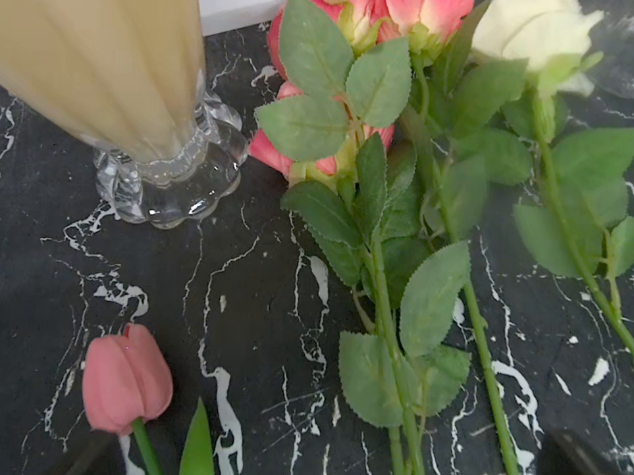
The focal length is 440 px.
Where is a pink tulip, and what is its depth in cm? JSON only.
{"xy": [124, 378], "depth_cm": 19.4}
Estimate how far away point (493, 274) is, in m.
0.24
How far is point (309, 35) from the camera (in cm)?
24.2
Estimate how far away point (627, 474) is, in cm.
20.6
